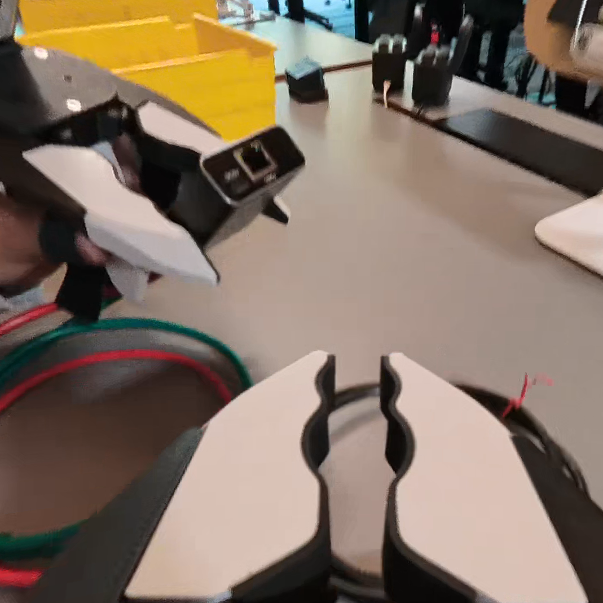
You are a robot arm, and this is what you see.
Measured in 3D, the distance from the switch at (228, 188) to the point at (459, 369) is 0.170 metres.
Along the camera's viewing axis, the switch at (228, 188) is 0.194 metres out.
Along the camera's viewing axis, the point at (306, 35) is 1.094 metres out.
